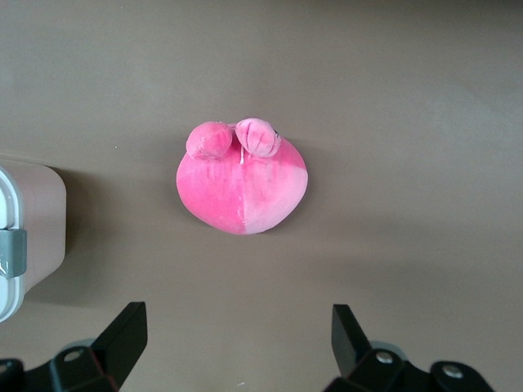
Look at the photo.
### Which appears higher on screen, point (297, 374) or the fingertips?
The fingertips.

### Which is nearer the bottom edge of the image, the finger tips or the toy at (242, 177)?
The finger tips.

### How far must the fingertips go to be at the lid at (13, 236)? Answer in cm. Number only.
38.7

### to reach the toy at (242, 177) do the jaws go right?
Nope.

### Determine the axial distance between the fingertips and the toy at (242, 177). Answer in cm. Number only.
24.0

